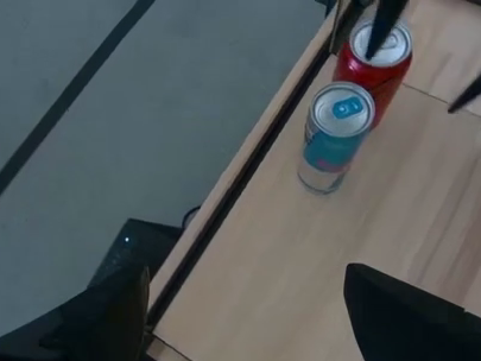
Q1. Is the target, the red can, left or right of where the fingers are?
A1. Going by the photo, right.

Q2. Project the fingertip-to-red can vector onto the approach axis: how long is it?
A2. 10.5 inches.

